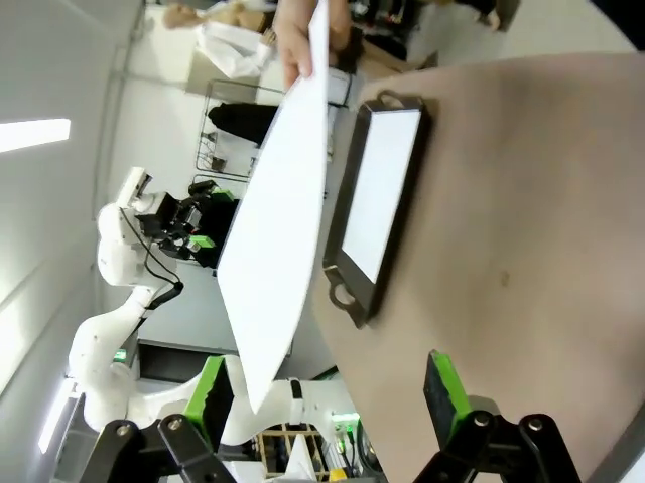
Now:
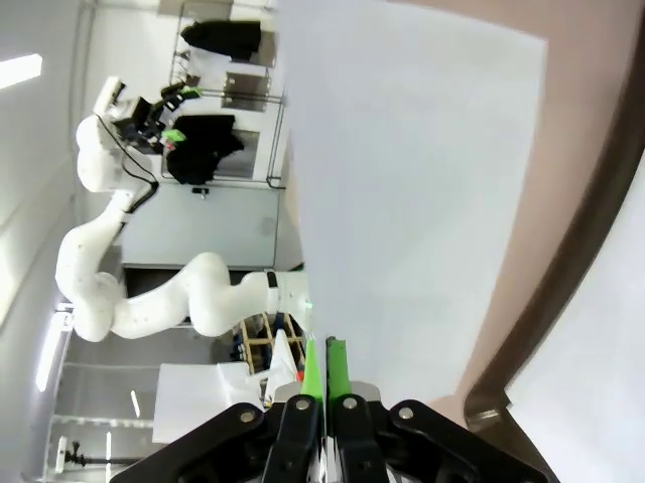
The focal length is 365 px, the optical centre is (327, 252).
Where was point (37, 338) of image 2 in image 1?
[44, 401]
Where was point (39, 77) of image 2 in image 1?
[67, 141]
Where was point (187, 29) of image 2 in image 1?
[214, 110]
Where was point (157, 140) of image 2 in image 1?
[184, 244]
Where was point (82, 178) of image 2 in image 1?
[101, 269]
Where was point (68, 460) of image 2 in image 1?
out of view
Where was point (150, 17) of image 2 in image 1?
[178, 94]
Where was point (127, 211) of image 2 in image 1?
[147, 307]
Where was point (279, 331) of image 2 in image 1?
[298, 434]
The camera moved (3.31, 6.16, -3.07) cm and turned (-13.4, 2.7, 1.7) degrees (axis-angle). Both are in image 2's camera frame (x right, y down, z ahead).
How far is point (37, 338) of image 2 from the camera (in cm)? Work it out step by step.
Same point in image 1: (44, 401)
Lens distortion: too large to triangulate
Depth: about 272.6 cm
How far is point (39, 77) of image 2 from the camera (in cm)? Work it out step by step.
Same point in image 1: (67, 141)
Lens distortion: too large to triangulate
Depth: about 227.7 cm
